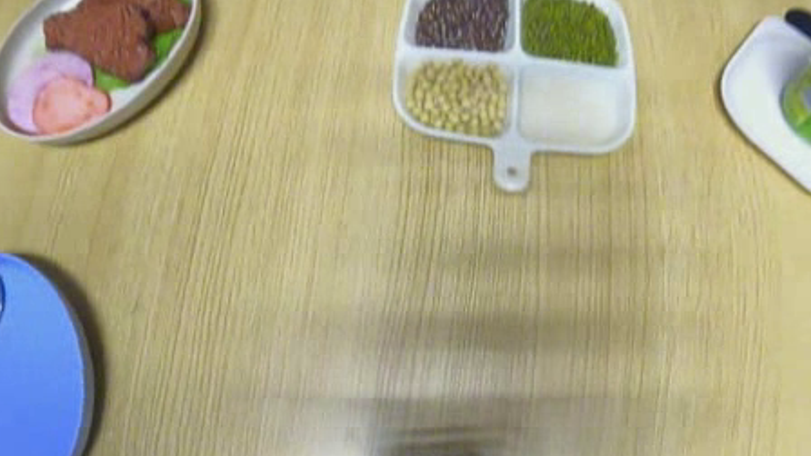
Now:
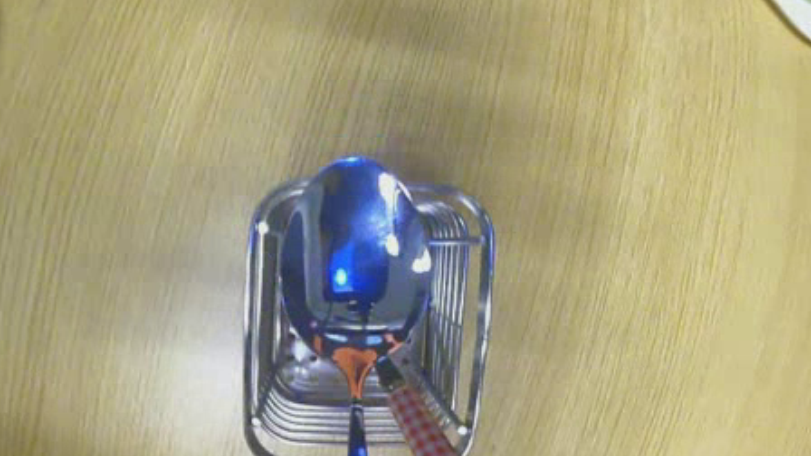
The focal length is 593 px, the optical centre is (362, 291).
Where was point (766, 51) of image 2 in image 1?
[786, 228]
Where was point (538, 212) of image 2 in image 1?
[589, 455]
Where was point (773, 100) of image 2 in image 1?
[797, 283]
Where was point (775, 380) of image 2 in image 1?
out of view
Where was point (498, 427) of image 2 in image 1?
out of view
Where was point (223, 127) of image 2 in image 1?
[314, 419]
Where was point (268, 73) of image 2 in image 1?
[343, 369]
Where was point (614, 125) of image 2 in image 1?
[647, 361]
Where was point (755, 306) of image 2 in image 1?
out of view
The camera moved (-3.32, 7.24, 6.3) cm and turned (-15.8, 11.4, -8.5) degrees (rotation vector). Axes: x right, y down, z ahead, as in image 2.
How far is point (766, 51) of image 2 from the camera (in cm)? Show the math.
Match in image 1: (786, 228)
Lens distortion: too large to triangulate
Estimated depth ≈ 27.0 cm
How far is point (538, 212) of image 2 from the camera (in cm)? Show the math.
Match in image 1: (589, 455)
Lens distortion: too large to triangulate
Estimated depth ≈ 27.5 cm
